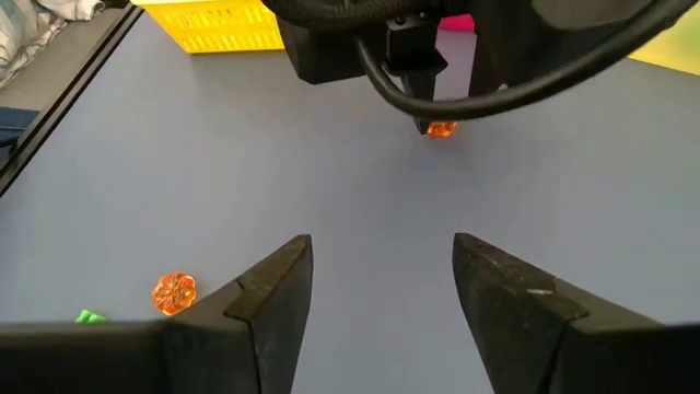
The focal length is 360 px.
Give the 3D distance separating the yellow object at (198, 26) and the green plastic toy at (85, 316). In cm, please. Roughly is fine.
That's roughly 21 cm.
